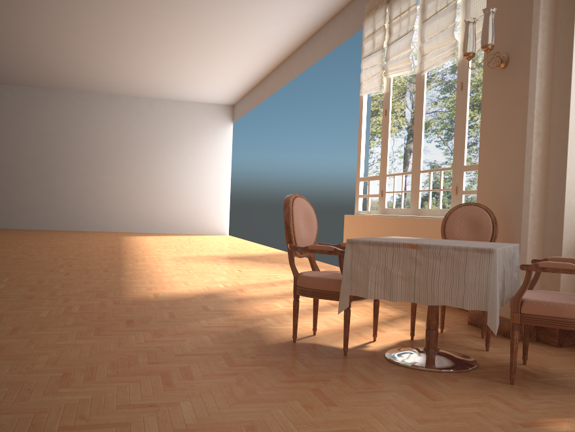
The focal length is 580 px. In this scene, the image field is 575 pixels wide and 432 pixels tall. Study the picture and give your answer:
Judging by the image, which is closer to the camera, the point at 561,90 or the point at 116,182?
the point at 561,90

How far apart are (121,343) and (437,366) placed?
1799mm

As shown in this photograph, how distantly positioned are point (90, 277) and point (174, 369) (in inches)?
151

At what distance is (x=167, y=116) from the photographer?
17.4 meters

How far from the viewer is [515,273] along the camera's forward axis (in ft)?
11.0

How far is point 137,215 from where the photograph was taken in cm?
1716

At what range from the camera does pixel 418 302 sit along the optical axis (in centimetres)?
295

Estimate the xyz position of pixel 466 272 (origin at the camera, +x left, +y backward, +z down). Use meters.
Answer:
(-0.87, -2.83, 0.28)

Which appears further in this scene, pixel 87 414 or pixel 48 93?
pixel 48 93

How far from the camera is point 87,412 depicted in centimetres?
224

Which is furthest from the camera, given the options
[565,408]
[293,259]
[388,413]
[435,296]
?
[293,259]

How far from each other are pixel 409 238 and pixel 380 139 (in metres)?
3.98

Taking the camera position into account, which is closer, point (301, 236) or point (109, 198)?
point (301, 236)

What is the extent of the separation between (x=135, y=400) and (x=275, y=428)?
0.63 m

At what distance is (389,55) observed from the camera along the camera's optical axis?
7.02 meters

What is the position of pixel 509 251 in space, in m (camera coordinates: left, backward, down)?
(-1.19, -3.12, 0.19)

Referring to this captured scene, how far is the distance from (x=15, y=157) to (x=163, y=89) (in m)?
4.64

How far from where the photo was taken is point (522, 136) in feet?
13.0

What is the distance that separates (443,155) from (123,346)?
386cm

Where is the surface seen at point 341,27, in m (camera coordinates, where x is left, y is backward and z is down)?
(-0.85, -9.11, -2.93)

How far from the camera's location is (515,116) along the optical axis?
4.05 m

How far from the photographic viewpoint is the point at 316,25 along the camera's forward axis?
9.98 metres

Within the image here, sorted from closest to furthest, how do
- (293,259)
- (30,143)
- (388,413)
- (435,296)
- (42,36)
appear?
(388,413)
(435,296)
(293,259)
(42,36)
(30,143)
